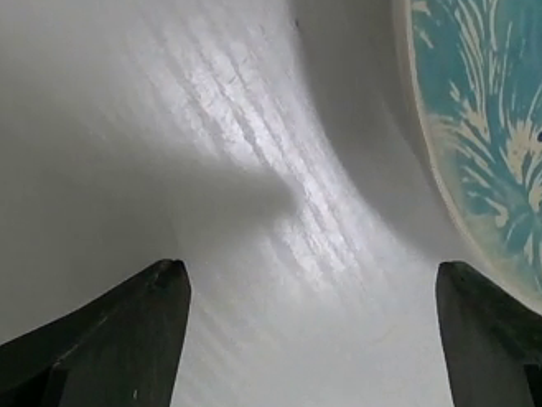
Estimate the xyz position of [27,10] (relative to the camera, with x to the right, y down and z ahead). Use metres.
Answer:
(-0.046, -0.036, 0.126)

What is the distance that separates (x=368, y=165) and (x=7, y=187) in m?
0.09

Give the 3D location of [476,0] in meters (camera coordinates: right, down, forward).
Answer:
(0.051, -0.050, 0.155)

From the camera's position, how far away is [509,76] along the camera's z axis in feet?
0.55

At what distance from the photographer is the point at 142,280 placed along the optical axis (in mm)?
130

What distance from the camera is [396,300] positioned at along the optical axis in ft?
0.61

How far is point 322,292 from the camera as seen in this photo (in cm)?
17.3

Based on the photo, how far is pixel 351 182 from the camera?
16.8 centimetres

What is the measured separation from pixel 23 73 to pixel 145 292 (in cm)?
4.8

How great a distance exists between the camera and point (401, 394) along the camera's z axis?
196mm

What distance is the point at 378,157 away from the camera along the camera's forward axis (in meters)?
0.17

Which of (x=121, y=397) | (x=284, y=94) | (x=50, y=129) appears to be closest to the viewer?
(x=121, y=397)

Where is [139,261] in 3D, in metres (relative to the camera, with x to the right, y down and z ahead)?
(-0.029, 0.013, 0.148)

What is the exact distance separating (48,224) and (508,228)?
0.380 ft

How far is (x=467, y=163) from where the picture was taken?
0.521ft

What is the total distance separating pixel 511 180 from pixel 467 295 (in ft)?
0.23

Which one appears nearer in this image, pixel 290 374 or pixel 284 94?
pixel 284 94

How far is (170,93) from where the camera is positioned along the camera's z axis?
0.14 m

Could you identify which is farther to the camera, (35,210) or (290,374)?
(290,374)

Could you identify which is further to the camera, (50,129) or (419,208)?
(419,208)

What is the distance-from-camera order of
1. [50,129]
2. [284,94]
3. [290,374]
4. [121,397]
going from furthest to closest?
[290,374] → [284,94] → [50,129] → [121,397]

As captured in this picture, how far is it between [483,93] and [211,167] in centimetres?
7.2

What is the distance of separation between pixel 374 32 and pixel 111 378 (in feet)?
0.34
